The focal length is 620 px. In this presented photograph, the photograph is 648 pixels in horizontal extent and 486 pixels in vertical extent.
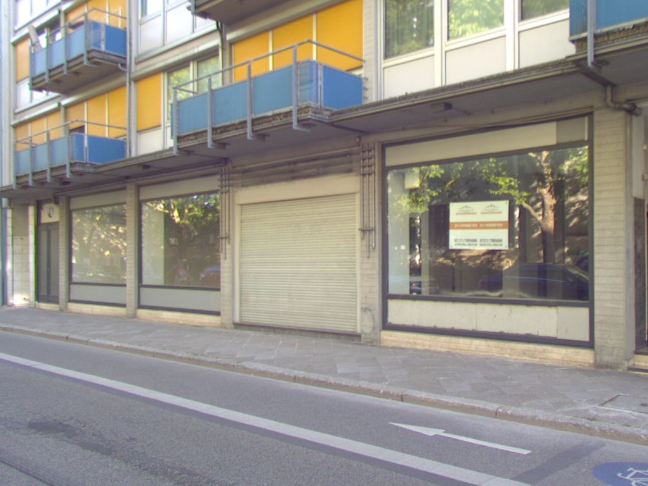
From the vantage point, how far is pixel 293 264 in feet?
39.1

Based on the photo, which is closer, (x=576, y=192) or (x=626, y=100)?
(x=626, y=100)

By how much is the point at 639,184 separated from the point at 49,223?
686 inches

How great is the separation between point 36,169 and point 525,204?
12.7 metres

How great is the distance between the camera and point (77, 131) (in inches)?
721

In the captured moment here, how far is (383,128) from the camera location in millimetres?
10195

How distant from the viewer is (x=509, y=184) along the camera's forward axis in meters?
14.3

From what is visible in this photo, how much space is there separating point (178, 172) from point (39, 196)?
8024mm

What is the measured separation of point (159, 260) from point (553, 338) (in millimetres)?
10999

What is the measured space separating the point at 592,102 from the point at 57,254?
16450 millimetres

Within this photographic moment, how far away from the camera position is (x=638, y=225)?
776cm

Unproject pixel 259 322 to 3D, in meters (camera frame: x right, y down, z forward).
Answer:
(-1.30, 1.58, 12.64)

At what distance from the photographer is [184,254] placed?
21656 millimetres

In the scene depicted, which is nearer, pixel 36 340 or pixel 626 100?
pixel 626 100

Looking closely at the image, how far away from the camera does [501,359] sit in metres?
8.69

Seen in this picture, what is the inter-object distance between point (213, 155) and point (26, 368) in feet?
17.3

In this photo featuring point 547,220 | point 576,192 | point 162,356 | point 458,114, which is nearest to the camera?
point 458,114

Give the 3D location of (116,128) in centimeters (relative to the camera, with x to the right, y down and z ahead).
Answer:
(-528, -284, 1605)

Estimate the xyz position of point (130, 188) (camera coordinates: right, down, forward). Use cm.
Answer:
(-497, -135, 1611)

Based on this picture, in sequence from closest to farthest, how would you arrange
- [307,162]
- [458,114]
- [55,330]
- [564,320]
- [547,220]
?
[564,320] → [458,114] → [307,162] → [55,330] → [547,220]

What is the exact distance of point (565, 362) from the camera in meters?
8.17

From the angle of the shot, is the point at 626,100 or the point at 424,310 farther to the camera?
the point at 424,310

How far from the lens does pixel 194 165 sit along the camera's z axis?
46.1 feet
